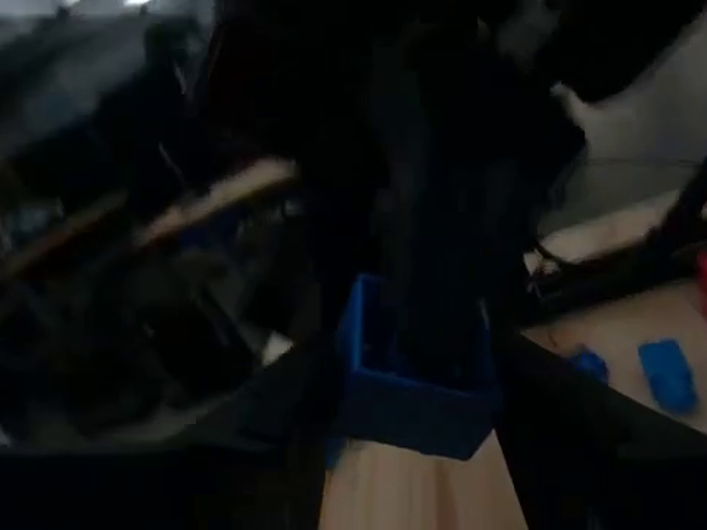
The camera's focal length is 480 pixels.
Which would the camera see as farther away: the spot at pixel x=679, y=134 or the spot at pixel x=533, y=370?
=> the spot at pixel x=679, y=134
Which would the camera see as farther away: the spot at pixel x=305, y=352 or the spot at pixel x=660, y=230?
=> the spot at pixel x=660, y=230
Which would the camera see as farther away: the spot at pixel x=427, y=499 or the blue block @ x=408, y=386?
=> the spot at pixel x=427, y=499
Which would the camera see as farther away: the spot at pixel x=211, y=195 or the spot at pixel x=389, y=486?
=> the spot at pixel x=211, y=195
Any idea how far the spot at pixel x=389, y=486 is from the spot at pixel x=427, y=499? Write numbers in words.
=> five centimetres
